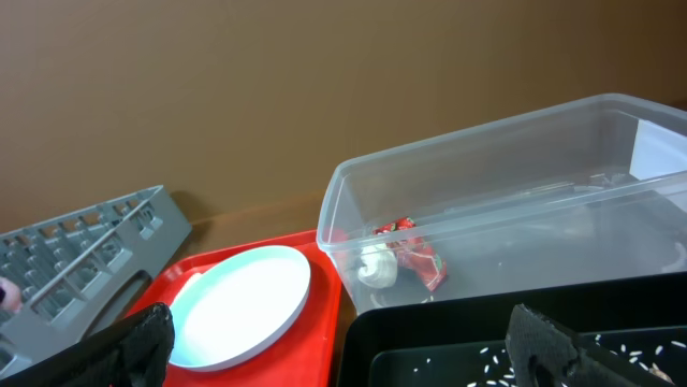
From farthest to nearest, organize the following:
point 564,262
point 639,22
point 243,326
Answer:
point 639,22 > point 243,326 > point 564,262

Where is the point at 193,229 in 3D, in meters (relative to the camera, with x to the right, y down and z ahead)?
(-0.286, 0.072, 0.677)

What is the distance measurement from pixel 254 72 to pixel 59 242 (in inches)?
20.19

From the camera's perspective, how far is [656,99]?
51.4cm

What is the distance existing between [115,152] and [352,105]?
0.464 metres

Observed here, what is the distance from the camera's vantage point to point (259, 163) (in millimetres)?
636

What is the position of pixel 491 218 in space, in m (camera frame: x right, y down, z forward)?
(0.108, 0.019, 0.248)

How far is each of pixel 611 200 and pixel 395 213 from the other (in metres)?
0.248

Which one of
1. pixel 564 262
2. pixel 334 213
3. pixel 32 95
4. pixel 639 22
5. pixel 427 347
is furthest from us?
pixel 32 95

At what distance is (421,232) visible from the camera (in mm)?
261

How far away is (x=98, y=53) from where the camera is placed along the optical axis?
576mm

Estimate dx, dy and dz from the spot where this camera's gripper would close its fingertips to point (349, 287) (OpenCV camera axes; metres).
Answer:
(0.008, 0.051, 0.218)

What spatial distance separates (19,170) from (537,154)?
938 millimetres

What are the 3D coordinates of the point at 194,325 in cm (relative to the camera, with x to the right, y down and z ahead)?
(-17.1, 15.6, 40.7)

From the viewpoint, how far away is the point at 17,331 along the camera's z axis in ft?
1.195

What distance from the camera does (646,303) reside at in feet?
0.778

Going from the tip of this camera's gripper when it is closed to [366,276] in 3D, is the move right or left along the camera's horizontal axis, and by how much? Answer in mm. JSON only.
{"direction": "right", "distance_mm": 23}

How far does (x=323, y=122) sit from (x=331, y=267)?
26.3 cm

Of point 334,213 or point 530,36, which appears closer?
point 334,213

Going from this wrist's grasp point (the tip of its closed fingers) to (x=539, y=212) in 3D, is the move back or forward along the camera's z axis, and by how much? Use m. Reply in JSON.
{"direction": "forward", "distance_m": 0.146}

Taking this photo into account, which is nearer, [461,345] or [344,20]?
[461,345]

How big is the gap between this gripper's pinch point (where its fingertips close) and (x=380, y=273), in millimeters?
207

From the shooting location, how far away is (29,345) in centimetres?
36.9

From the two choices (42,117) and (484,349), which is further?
(42,117)

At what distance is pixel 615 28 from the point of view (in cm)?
47.7

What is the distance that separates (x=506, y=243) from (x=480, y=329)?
0.236ft

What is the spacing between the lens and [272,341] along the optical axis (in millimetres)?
337
